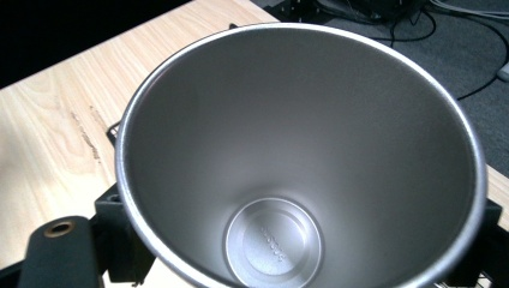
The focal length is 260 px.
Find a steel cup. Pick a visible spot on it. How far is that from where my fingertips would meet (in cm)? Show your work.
Where the fingertips would meet: pixel (274, 159), depth ~ 11.2 cm
Steel cup: pixel (299, 156), depth ~ 11.7 cm
Ahead = object depth - fingertip depth = 11.7 - 11.2 = 0.5 cm
Right of the fingertips ~ 1.1 cm
Down from the fingertips ~ -0.1 cm
Total distance = sqrt(ahead**2 + right**2 + down**2) = sqrt(0.5**2 + 1.1**2 + (-0.1)**2) = 1.2 cm
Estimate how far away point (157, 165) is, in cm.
6.7
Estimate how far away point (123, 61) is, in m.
0.396
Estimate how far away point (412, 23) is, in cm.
142.6
